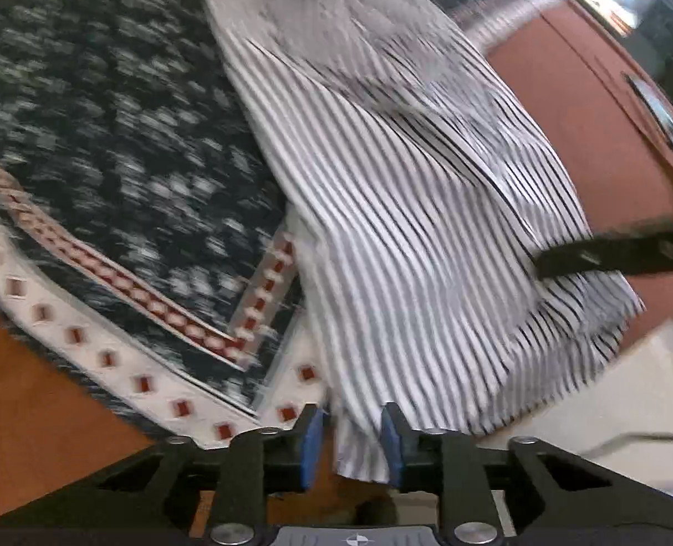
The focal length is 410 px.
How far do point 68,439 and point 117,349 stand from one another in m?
0.043

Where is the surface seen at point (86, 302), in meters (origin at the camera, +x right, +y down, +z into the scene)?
(-0.104, 0.009, 0.150)

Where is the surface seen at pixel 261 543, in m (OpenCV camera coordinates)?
(-0.013, 0.043, 0.055)

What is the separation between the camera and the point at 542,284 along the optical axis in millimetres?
208

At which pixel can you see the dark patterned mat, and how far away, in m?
(87, 133), 0.181 m

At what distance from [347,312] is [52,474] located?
142mm

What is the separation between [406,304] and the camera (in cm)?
17.9

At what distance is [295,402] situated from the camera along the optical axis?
0.155 meters

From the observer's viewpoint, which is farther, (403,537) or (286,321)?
(286,321)

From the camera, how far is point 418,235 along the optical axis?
19.6 centimetres

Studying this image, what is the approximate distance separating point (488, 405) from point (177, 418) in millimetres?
139

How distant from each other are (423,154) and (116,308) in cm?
16.6

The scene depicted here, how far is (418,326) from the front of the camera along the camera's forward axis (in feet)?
0.584

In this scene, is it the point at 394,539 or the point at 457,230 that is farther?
the point at 457,230

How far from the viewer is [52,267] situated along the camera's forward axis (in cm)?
15.1

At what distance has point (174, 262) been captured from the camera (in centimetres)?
16.6

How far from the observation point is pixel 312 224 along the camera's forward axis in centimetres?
18.0

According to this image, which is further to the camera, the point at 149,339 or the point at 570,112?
the point at 570,112
